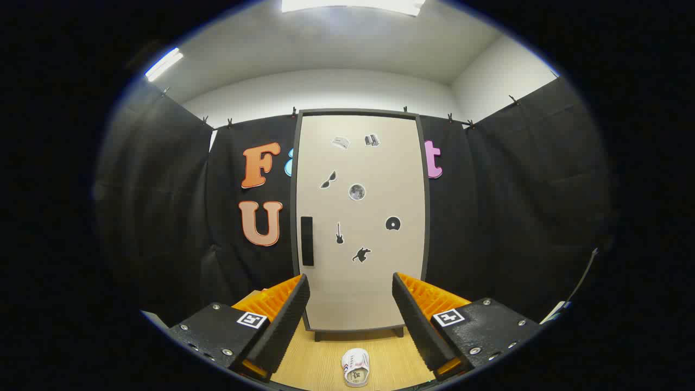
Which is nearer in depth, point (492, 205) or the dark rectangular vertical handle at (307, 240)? The dark rectangular vertical handle at (307, 240).
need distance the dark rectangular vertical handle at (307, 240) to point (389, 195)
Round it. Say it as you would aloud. Ten inches.
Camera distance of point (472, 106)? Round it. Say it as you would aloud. Fifty-two inches.
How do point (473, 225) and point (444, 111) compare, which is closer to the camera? Point (473, 225).
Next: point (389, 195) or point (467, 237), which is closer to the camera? Point (389, 195).
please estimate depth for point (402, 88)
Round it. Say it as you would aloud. Fifty-nine inches.
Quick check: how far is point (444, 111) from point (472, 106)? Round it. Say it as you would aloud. Fourteen inches.
